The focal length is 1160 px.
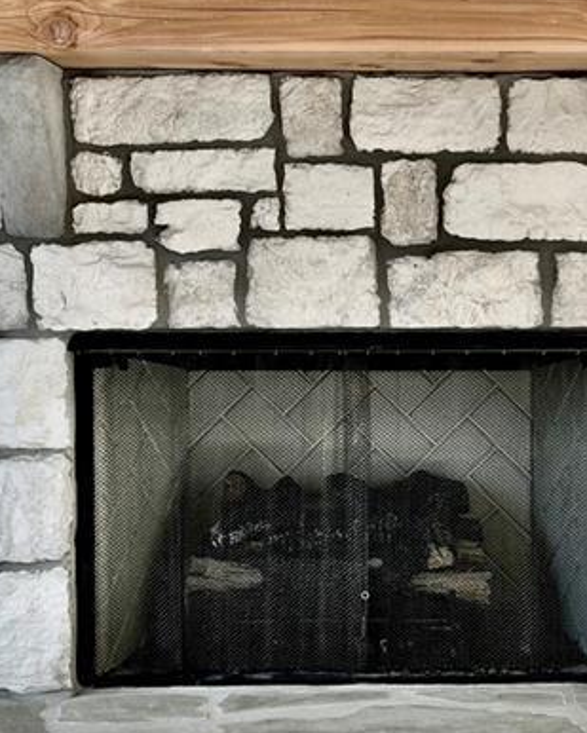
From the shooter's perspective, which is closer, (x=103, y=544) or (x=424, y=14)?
(x=424, y=14)

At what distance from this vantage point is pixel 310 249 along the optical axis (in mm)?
2020

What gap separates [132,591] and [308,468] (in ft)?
1.32

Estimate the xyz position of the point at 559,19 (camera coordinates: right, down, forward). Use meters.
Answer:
(0.41, -0.53, 1.77)

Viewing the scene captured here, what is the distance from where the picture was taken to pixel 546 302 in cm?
201

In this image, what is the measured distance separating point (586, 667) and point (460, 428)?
499 millimetres

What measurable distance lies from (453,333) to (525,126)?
0.38m

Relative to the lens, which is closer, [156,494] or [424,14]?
[424,14]

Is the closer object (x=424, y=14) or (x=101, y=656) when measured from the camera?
(x=424, y=14)

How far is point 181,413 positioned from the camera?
2.13 m

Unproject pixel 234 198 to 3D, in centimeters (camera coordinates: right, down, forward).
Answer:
(-10, -29, 202)

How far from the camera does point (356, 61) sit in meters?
1.92

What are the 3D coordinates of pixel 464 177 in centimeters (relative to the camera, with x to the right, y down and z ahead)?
(29, -32, 199)

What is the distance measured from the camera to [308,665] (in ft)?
6.94

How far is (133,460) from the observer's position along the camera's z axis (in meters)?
2.13

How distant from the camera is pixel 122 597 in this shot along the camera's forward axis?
2145 mm

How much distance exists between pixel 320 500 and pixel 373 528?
111mm

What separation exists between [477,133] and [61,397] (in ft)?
2.82

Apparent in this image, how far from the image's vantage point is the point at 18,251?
2.05 meters

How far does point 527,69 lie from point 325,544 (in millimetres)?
907

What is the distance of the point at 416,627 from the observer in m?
2.11
